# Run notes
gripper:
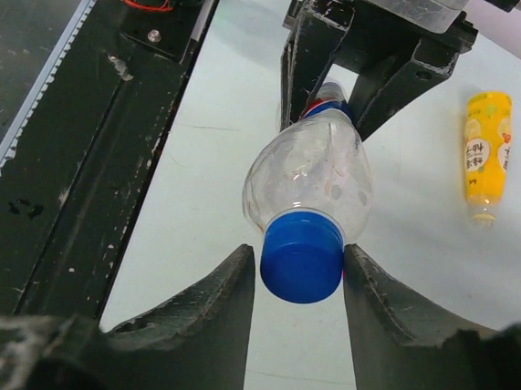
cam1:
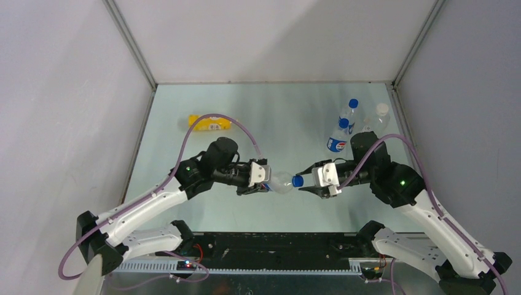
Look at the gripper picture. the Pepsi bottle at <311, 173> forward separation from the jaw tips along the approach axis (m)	0.035
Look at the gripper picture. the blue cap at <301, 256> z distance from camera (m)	0.130
